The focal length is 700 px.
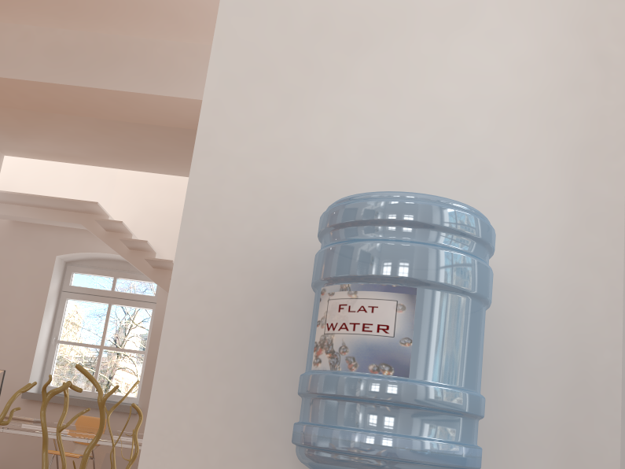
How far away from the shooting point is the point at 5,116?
20.6ft

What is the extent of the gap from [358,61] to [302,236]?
1.69ft

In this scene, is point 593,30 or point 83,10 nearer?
point 593,30

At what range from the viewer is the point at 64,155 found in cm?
712

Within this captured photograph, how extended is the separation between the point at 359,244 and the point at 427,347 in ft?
0.76

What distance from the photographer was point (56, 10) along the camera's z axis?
4.47m

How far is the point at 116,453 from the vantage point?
771 centimetres

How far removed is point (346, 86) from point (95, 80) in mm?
3159

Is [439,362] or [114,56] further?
[114,56]

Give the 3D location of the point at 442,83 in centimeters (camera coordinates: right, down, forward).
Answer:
(35, -41, 189)

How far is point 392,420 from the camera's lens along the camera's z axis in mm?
1236

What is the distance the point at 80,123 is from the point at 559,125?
523 centimetres

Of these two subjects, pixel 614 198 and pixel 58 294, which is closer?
pixel 614 198

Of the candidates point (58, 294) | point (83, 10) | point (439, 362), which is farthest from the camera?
point (58, 294)

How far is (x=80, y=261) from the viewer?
28.4 ft

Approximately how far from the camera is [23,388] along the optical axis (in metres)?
1.80

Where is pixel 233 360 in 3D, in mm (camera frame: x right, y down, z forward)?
(-194, 306, 1690)

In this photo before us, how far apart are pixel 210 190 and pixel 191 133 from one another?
4.49 meters

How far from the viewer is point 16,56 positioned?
4.63m

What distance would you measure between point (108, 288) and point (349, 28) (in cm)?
909

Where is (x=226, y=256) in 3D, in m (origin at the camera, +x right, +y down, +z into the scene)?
(-0.22, 0.06, 1.76)

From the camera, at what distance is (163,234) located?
8.40m

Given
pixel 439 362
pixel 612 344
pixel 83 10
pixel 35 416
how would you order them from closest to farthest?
1. pixel 439 362
2. pixel 612 344
3. pixel 83 10
4. pixel 35 416
